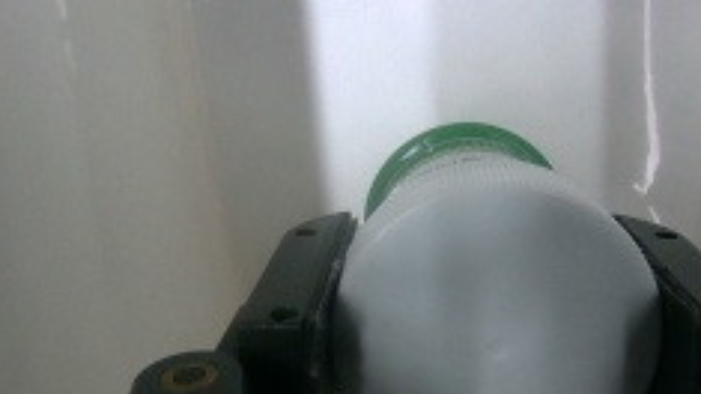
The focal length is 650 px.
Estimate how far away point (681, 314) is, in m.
0.078
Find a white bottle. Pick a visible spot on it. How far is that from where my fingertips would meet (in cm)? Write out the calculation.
Where the fingertips would meet: at (465, 276), depth ~ 11.2 cm
White bottle: at (484, 374), depth ~ 8.2 cm
Ahead = object depth - fingertip depth = 8.2 - 11.2 = -3.0 cm
Right of the fingertips ~ 0.0 cm
Down from the fingertips ~ 1.1 cm
Distance = sqrt(ahead**2 + right**2 + down**2) = sqrt((-3.0)**2 + 0.0**2 + 1.1**2) = 3.2 cm
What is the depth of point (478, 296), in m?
0.080
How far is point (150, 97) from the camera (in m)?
0.173
